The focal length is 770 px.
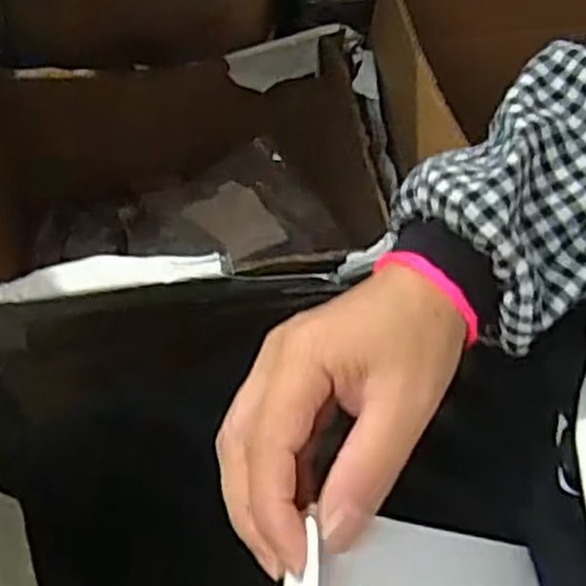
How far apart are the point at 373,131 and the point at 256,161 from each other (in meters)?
0.134

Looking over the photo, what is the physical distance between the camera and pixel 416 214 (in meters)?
0.351

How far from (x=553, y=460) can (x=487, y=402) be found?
0.166ft

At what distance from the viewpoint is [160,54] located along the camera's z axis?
84.4cm

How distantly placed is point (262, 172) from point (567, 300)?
1.819 feet

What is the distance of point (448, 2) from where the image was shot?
801 mm

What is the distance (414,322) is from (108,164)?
69.6cm

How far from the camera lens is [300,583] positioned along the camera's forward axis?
289 millimetres

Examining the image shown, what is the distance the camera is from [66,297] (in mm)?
678

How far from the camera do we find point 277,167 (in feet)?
2.770

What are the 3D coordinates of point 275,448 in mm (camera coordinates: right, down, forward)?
(-8, 53, 291)

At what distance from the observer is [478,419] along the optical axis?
1.336ft

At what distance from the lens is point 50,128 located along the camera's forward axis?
0.853 meters

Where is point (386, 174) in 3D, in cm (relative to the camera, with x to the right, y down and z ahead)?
(9.6, -12.7, 81.5)

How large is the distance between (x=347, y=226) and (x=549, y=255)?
56.4cm

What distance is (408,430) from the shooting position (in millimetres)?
301

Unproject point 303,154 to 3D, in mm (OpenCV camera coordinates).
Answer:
(11, -153, 837)
